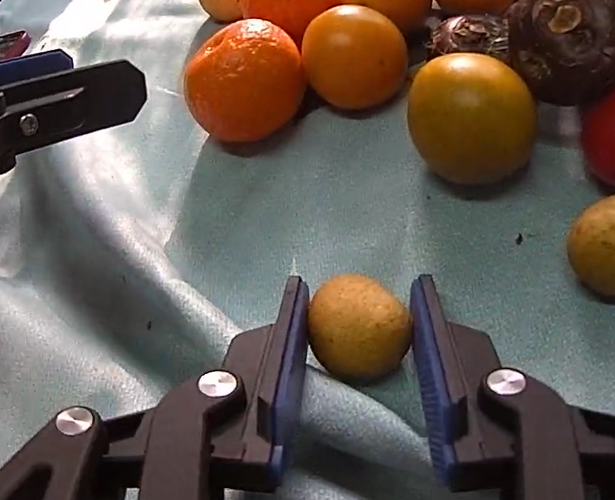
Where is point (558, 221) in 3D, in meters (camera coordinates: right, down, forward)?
(0.073, -0.006, 0.129)

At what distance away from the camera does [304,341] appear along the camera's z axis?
0.362 ft

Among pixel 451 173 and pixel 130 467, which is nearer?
pixel 130 467

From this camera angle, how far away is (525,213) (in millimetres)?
134

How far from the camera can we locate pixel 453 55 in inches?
5.14

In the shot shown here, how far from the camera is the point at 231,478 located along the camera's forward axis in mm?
73

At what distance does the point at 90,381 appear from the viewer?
12.3cm

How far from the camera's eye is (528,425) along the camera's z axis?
69 millimetres

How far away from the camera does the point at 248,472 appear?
7.2 centimetres

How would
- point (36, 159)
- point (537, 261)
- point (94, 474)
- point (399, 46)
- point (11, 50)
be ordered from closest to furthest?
1. point (94, 474)
2. point (537, 261)
3. point (399, 46)
4. point (36, 159)
5. point (11, 50)

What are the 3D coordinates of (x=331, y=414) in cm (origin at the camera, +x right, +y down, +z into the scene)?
(0.5, 3.8, 10.7)

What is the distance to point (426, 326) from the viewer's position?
10.1 cm

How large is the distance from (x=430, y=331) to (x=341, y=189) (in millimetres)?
71

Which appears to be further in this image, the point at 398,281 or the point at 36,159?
the point at 36,159

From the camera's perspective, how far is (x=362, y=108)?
16.8 cm

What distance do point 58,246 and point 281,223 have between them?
0.098 m

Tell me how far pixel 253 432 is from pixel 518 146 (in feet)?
0.332

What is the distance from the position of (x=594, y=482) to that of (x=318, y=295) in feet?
0.254

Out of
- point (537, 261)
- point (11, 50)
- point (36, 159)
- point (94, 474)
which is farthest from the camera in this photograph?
point (11, 50)

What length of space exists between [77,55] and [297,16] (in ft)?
0.576

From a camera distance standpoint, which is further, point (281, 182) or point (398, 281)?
point (281, 182)

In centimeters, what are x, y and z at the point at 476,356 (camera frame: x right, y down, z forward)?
(3.3, 2.2, 9.1)

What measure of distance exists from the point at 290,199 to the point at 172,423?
0.329 feet
